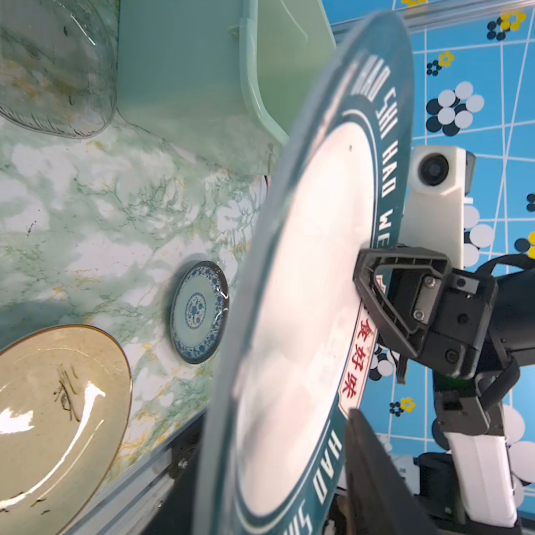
Estimate how much forward motion is left before the fingertips draw level with the plastic bin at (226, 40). I need it in cm.
=> 29.9
Estimate how much forward motion is left before the fingertips draw level with the plate at (18, 450). I need it in cm.
=> 11.7
The plastic bin, left of the hand or right of it?
=> left
Gripper needs to face the plate at (18, 450). What's the shift across and up/down? I need it in cm. Count left and down as positive.
=> 23.6, 19.6
